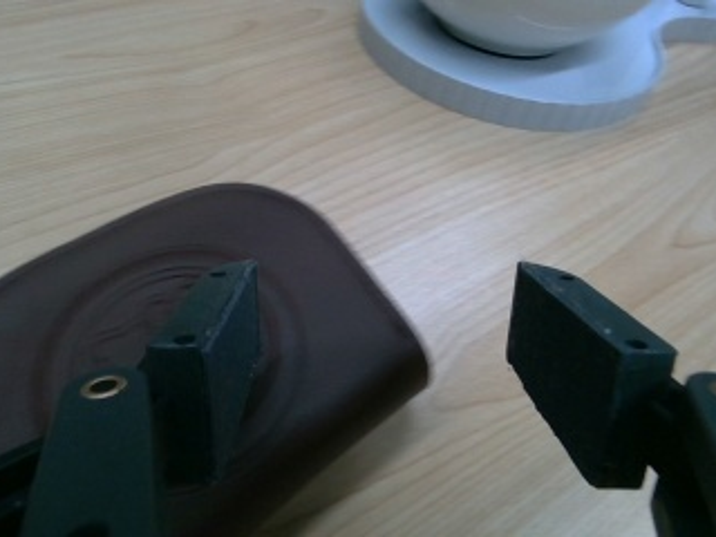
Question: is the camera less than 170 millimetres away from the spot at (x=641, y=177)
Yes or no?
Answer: No.

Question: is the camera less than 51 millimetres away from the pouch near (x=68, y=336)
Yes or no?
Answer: No.

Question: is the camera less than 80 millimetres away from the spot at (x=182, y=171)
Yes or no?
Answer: No.

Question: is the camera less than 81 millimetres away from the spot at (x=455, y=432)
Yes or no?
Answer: No.

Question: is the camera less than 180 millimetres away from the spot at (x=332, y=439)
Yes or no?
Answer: Yes.

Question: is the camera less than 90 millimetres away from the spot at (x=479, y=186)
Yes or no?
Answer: No.

